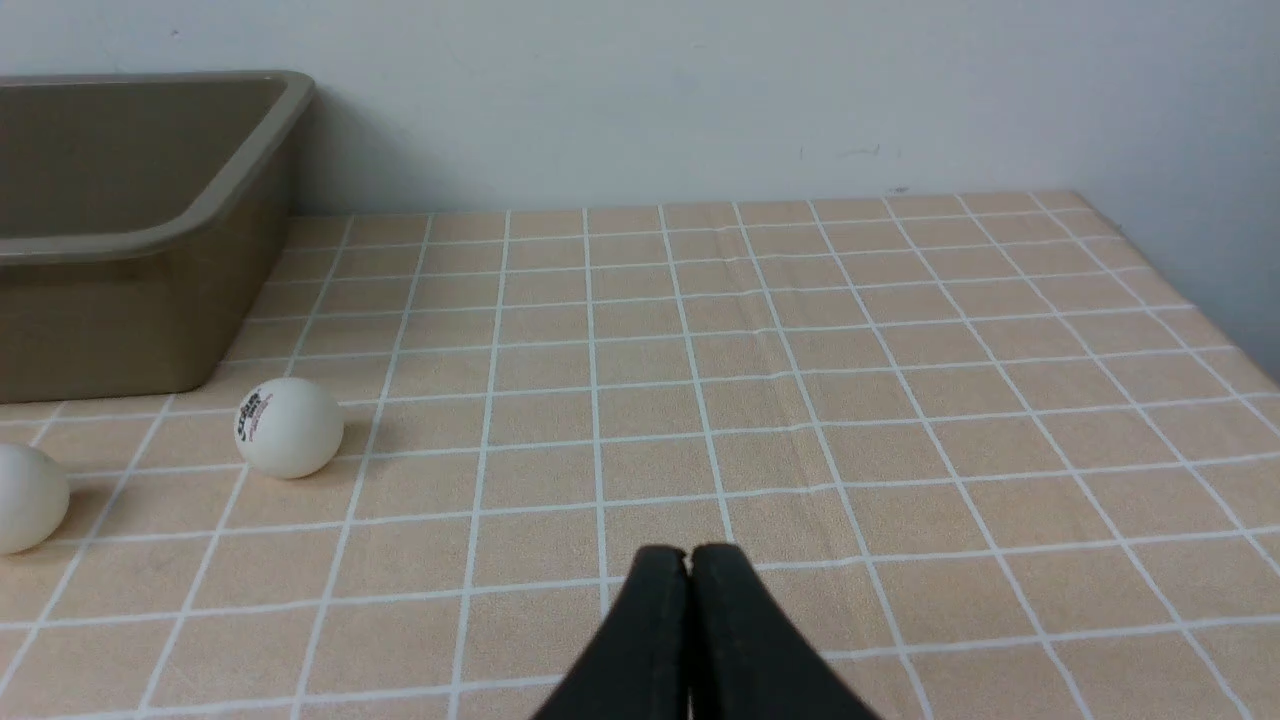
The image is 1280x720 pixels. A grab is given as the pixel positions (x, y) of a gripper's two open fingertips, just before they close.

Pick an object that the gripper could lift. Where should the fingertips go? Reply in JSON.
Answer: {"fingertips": [[216, 479], [376, 431]]}

